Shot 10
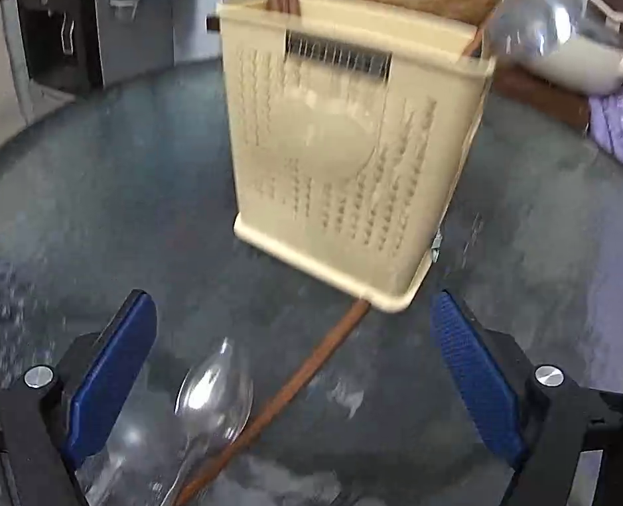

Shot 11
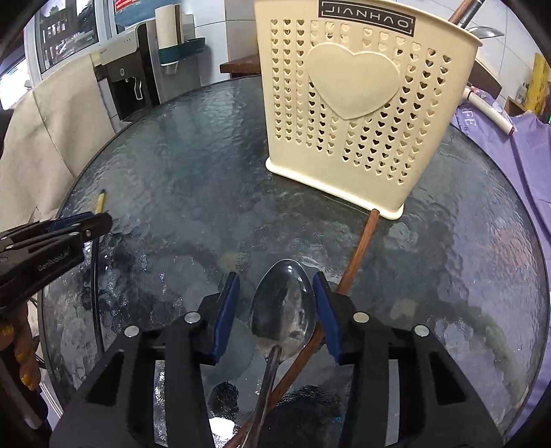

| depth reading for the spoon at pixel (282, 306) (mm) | 104 |
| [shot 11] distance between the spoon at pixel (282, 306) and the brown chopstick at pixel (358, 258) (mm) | 62 |
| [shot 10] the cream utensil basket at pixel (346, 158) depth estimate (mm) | 197 |
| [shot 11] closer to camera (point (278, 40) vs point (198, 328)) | point (198, 328) |
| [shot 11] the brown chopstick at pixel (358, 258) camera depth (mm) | 132 |
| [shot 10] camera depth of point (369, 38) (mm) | 150 |
